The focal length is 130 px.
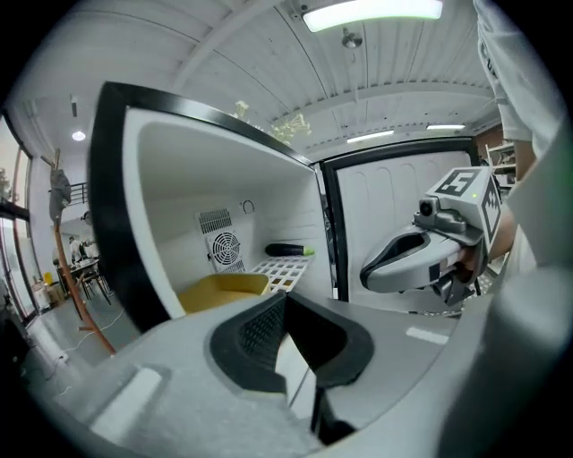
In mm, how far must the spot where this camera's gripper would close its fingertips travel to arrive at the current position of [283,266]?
257

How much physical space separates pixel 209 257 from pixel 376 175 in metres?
0.432

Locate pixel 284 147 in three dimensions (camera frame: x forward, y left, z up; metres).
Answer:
(0.198, 0.001, 0.128)

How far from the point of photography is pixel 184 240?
0.237 m

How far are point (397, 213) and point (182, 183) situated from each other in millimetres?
430

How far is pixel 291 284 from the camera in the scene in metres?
0.270

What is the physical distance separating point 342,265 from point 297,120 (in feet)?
1.227

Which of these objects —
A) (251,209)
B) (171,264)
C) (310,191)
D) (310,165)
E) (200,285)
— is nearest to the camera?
(171,264)

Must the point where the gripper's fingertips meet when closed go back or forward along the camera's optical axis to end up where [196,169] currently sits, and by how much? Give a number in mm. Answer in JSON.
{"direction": "forward", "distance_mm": 31}

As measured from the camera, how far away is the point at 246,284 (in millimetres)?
241

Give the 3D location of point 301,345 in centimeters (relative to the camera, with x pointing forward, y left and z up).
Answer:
(8.1, -1.2, -8.8)

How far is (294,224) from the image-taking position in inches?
16.29

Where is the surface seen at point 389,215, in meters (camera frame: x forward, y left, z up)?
(0.278, -0.250, 0.029)

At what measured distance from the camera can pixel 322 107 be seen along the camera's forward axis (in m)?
1.979

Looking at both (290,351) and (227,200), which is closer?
(290,351)

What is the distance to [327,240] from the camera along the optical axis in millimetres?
384

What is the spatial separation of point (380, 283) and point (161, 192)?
12.33 inches

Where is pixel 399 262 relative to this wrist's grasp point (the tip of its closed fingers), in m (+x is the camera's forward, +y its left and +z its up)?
(-0.003, -0.105, 0.019)

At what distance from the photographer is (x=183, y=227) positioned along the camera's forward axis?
23.7 centimetres

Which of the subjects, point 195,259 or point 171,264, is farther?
point 195,259

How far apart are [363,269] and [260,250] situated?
0.349 meters

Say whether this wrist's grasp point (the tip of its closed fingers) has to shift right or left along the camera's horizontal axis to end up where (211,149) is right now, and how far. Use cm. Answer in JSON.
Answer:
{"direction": "left", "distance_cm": 7.9}

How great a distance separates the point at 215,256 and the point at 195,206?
0.403 ft

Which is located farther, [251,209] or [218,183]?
[251,209]

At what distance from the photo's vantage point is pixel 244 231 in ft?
1.268

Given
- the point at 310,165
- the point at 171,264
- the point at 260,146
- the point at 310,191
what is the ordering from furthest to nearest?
1. the point at 310,191
2. the point at 310,165
3. the point at 171,264
4. the point at 260,146

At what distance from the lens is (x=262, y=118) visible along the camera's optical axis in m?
2.175
